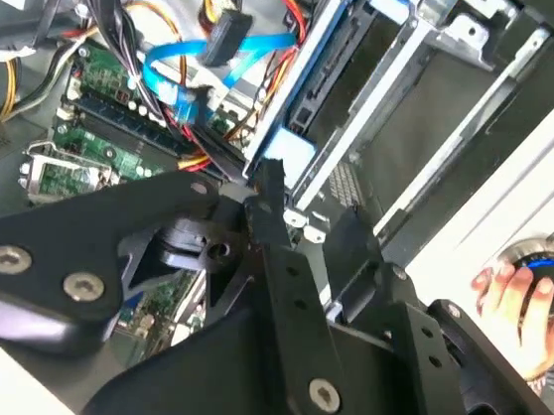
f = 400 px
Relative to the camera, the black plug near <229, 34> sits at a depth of 0.152 m.
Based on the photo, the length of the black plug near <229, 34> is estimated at 0.025 m.
